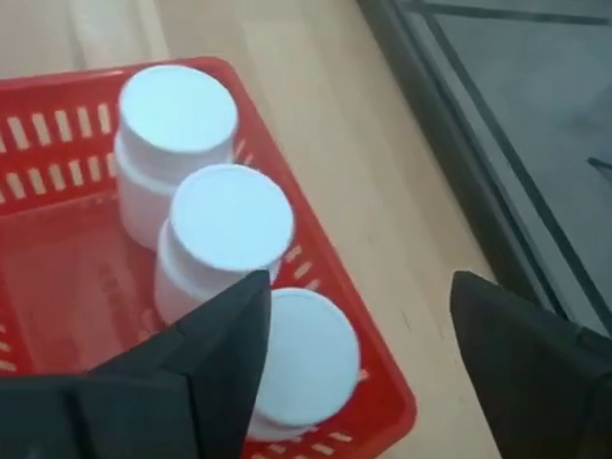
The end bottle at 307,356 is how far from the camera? 11.3 centimetres
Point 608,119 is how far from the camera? 207.2 centimetres
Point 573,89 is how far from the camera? 209.6 centimetres
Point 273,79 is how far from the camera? 25.4 centimetres
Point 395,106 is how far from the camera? 27.8 centimetres
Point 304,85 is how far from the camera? 26.0 centimetres
